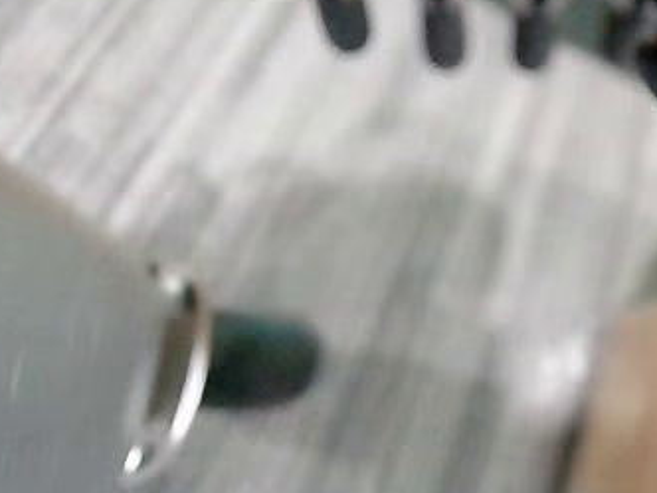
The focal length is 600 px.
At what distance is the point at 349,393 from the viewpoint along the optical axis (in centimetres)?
45.3

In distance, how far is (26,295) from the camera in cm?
12.7

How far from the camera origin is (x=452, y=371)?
1.519ft

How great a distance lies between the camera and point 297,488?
0.438 metres

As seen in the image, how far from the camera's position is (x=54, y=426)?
0.142 meters

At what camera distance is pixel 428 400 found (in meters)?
0.458

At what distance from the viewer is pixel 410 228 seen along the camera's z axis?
48.1 centimetres

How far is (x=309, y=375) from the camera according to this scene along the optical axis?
0.453 m
